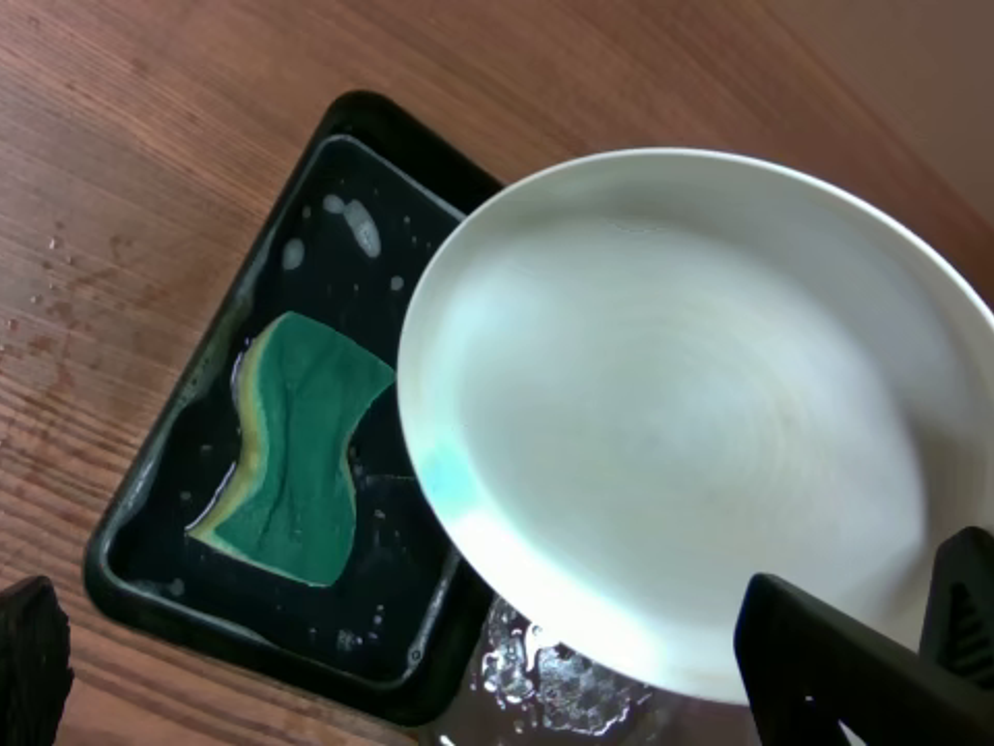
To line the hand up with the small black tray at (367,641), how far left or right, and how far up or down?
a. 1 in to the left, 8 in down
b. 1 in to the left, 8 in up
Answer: a
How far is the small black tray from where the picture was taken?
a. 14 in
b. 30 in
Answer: a
